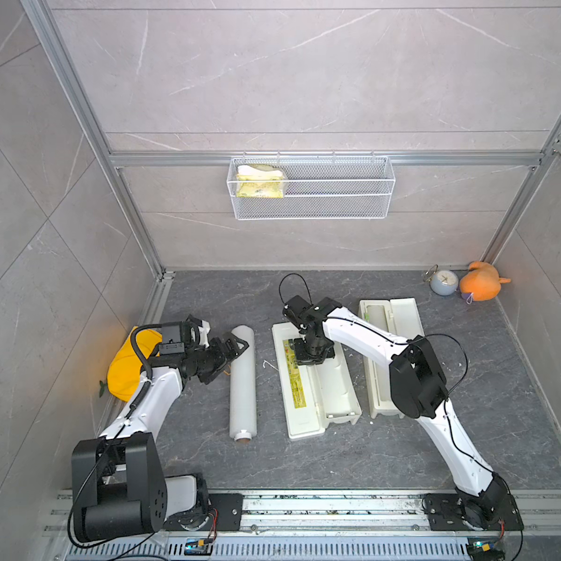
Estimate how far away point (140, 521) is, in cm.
41.6
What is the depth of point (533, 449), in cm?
84.0
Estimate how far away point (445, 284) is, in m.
1.136
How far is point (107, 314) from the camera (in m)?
0.992
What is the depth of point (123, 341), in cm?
104.9
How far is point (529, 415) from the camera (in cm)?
89.7
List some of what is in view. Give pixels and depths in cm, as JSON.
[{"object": "yellow packet in basket", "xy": [253, 181], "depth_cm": 88.5}, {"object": "aluminium front rail", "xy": [267, 513], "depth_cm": 76.3}, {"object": "orange plush toy", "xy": [482, 280], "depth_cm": 109.3}, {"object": "white wire mesh basket", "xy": [278, 187], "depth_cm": 88.4}]
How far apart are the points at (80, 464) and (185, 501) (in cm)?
26.1
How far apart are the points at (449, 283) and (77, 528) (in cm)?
110.0
